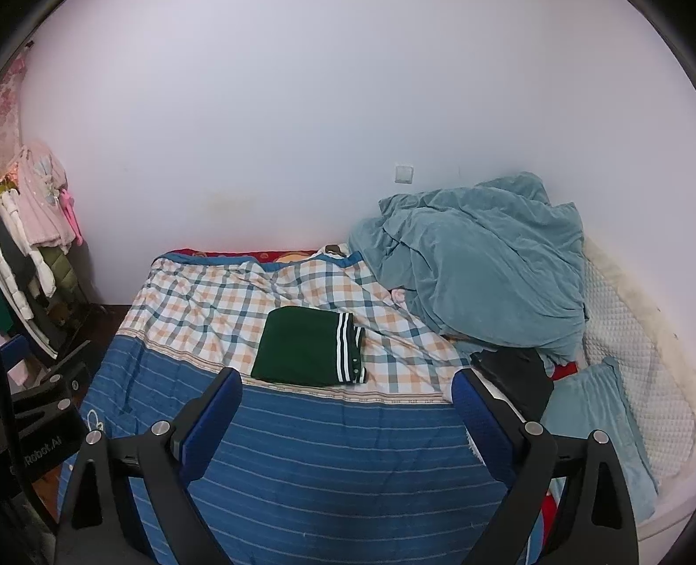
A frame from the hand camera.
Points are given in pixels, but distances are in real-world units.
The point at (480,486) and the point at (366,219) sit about 125.2 centimeters from each other.
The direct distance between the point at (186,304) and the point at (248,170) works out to 69.3 centimeters.
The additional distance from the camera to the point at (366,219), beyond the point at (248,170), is 19.1 centimeters.
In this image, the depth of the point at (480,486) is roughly 52.8 centimeters.
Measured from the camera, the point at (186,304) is 107.3 centimeters away.
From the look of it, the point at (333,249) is 139.2 centimeters from the camera.
